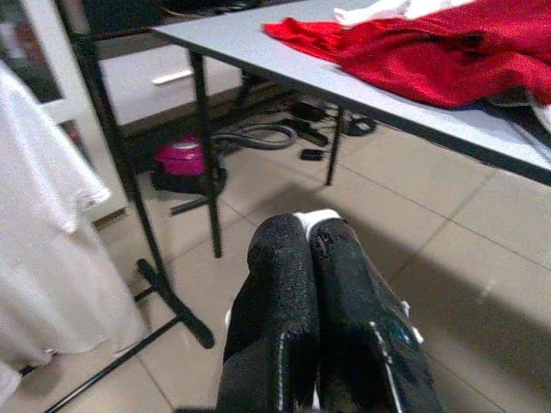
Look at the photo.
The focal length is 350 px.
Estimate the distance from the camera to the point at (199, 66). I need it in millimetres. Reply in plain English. That's 722 mm.
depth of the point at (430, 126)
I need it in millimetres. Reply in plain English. Roughly 372 mm from the viewpoint.
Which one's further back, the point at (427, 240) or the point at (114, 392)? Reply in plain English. The point at (427, 240) is more distant.
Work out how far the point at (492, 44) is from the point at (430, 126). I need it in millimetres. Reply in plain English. I get 114 mm.
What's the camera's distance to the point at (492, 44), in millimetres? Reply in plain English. 377 mm, roughly.
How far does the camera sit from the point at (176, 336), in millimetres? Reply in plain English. 916 mm from the camera.
